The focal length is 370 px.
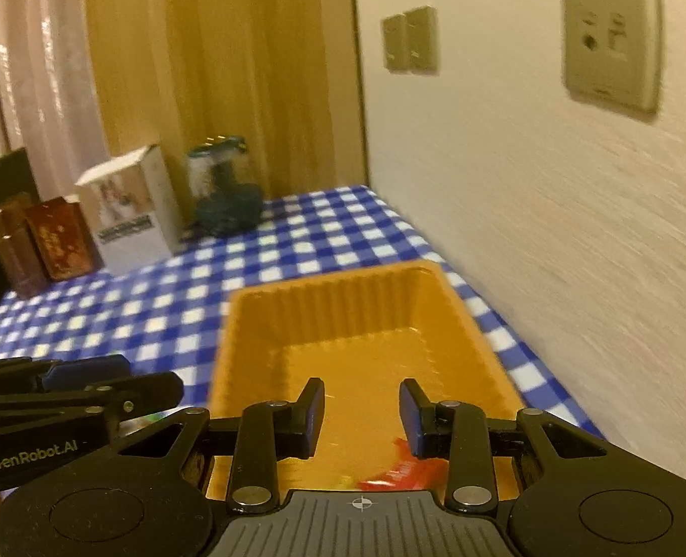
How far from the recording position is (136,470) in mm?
57

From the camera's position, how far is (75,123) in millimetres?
1174

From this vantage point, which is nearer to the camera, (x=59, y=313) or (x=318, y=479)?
(x=318, y=479)

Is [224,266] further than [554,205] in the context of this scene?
Yes

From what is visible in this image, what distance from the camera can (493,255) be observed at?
38.6cm

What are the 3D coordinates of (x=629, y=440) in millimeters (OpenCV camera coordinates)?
(224, 125, 210)

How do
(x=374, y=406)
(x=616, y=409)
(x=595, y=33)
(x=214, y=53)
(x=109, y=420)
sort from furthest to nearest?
1. (x=214, y=53)
2. (x=374, y=406)
3. (x=616, y=409)
4. (x=595, y=33)
5. (x=109, y=420)

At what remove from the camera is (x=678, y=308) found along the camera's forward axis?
16.4cm

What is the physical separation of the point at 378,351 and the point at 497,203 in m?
0.195

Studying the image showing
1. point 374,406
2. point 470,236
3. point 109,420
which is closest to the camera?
point 109,420

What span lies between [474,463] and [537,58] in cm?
30.4

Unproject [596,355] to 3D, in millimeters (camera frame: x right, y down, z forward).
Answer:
(204, 60, 249)

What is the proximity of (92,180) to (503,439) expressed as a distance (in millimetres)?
641

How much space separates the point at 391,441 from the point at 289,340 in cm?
15.6

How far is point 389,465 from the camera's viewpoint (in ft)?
0.855

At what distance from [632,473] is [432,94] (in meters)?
0.465

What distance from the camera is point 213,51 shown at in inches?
22.12

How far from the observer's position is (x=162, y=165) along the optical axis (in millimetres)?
614

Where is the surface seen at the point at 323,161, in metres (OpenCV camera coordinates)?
(-0.041, -0.236, 0.732)

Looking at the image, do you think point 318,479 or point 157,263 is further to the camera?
point 157,263

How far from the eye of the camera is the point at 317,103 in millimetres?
667

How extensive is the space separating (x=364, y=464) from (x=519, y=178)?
0.924 ft

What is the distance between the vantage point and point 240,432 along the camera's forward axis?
0.077 m
